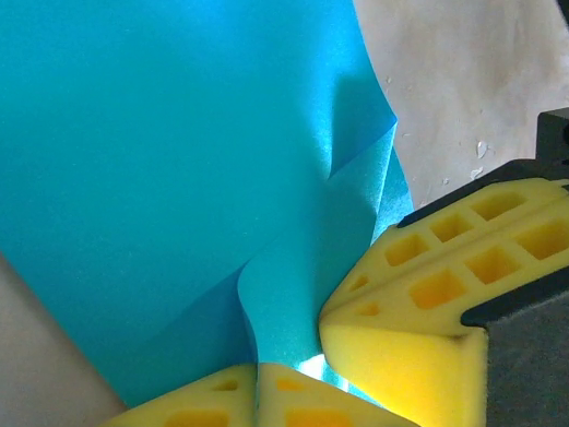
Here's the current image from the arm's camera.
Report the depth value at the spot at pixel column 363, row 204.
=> Its depth is about 11.8 cm.
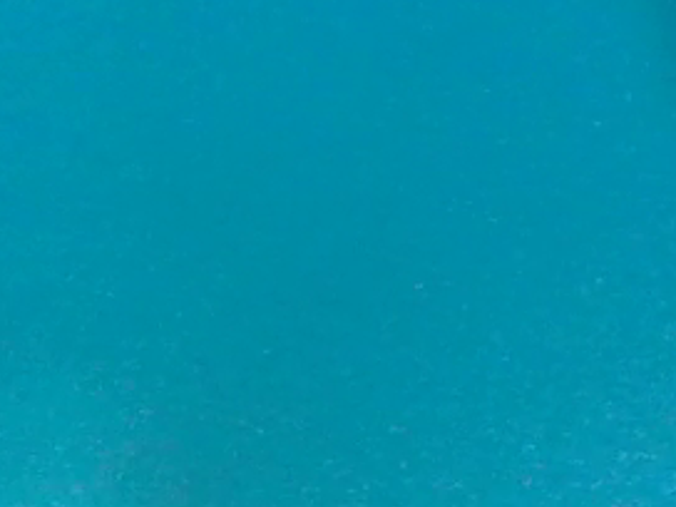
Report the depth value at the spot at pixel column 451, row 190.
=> Its depth is about 8.6 cm.
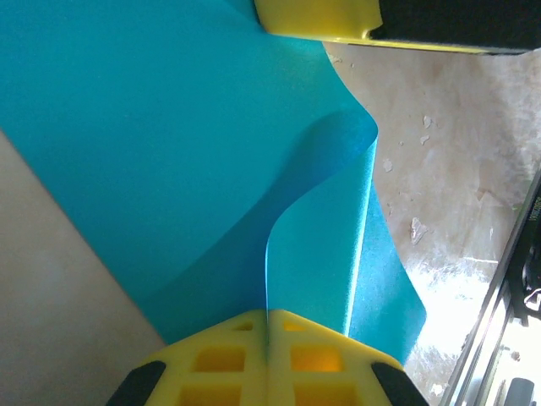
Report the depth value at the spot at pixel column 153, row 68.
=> Its depth is about 7.7 cm.
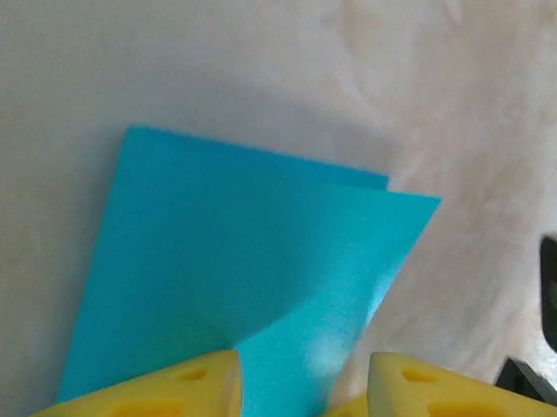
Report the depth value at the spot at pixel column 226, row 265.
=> Its depth is about 10.7 cm.
